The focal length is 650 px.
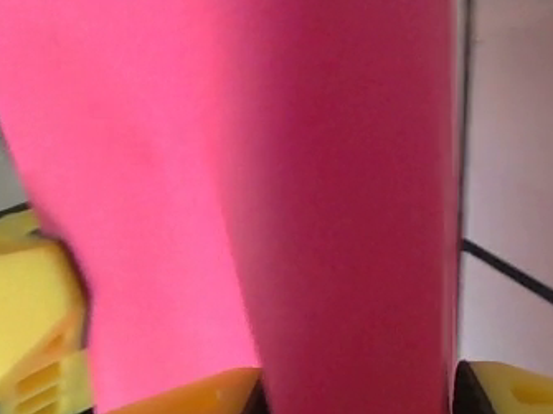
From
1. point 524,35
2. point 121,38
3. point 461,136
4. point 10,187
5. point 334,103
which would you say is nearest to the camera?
point 334,103

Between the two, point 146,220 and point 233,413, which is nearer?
point 233,413

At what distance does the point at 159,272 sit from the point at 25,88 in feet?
0.146

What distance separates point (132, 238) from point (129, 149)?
19 millimetres

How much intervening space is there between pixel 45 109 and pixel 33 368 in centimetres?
5.8

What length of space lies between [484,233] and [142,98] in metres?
0.102

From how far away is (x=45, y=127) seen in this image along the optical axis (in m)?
0.132

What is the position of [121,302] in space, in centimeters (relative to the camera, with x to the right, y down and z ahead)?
(-3.1, 1.9, 13.8)

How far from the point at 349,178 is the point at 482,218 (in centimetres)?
10.4

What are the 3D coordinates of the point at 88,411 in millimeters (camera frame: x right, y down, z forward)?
(-48, 53, 180)

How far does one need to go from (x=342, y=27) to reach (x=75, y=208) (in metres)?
0.081

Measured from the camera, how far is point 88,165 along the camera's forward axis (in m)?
0.127

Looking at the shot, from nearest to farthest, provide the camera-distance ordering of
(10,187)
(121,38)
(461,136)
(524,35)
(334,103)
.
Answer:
(334,103) < (121,38) < (524,35) < (461,136) < (10,187)

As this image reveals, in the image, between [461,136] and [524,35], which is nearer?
[524,35]

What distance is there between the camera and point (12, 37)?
125mm

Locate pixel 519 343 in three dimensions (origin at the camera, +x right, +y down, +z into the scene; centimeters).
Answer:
(6.2, 3.5, 16.4)

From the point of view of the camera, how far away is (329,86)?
0.075 meters

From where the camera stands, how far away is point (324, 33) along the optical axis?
74 millimetres

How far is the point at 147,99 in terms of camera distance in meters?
0.107

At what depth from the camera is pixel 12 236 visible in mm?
160

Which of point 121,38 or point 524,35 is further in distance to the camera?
point 524,35

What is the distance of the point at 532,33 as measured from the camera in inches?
5.48

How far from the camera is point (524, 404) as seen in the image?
75 mm
